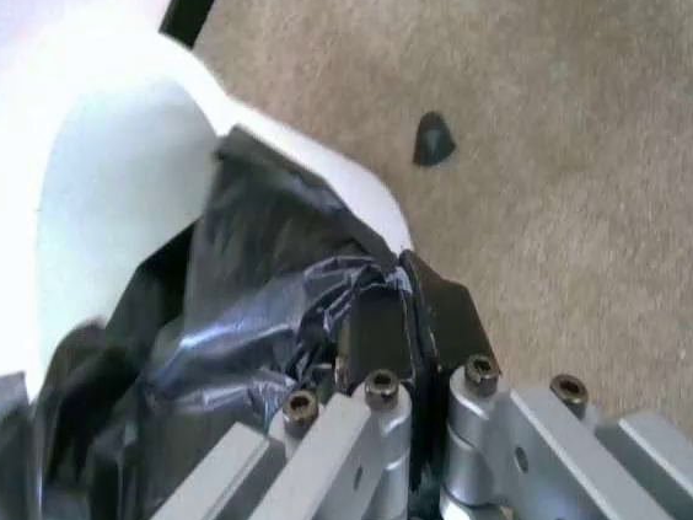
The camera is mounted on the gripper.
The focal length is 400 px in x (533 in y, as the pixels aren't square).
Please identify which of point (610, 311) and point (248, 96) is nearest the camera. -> Point (610, 311)
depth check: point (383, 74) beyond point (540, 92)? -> Yep
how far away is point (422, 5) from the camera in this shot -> About 41.4 centimeters
